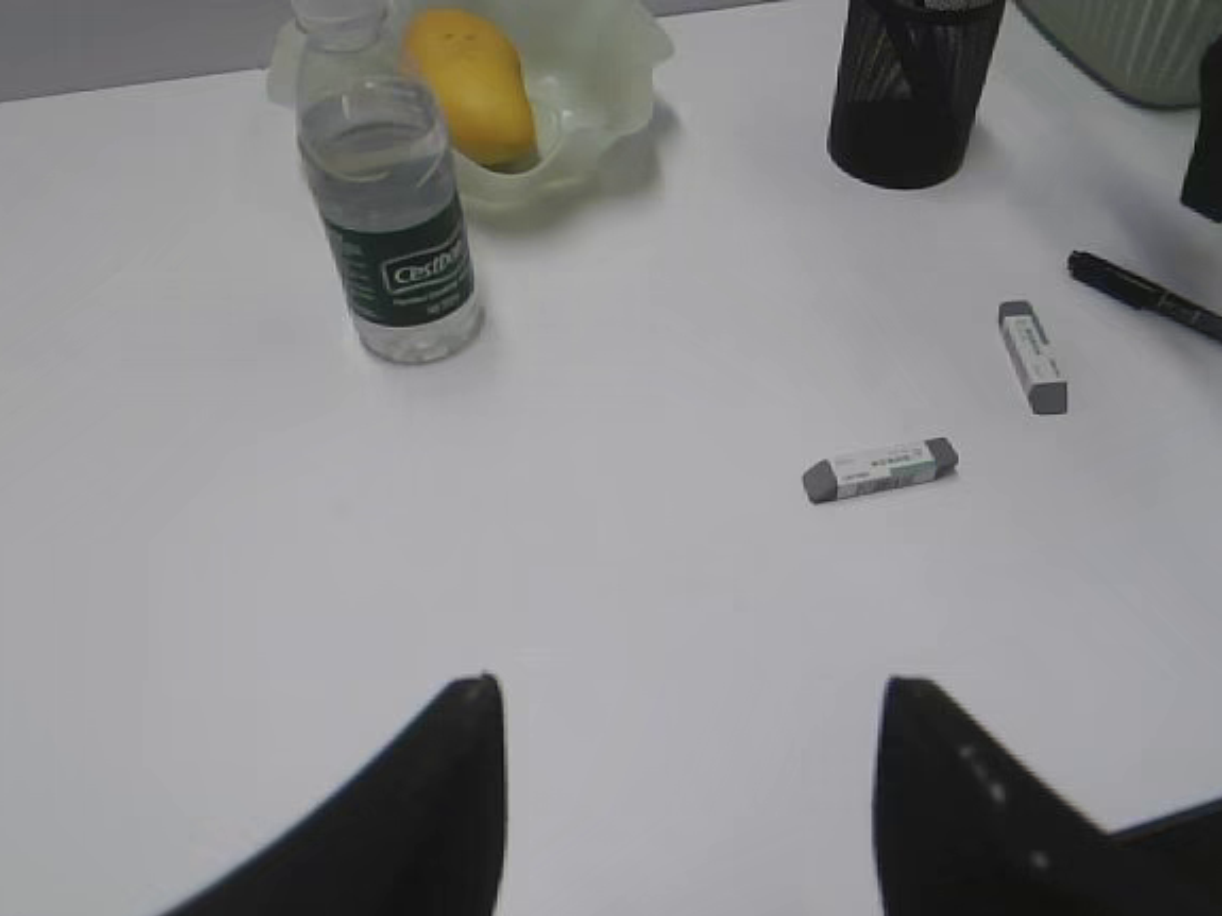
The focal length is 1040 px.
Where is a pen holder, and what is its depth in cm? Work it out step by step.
Position in the image: (917, 54)
Endpoints: (837, 76), (978, 99)
Apparent span = sqrt((978 - 837)^2 + (99 - 76)^2) = 143 px
Physical span ≈ 7.4 cm
Depth = focal length * physical span / apparent span = 1040 * 7.4 / 143 = 53.8 cm
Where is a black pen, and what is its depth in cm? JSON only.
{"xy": [1087, 266], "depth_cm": 52.6}
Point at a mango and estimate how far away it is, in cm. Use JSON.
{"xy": [464, 58], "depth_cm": 55.9}
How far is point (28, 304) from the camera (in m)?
0.506
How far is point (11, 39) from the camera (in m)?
0.595
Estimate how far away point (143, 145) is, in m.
0.592
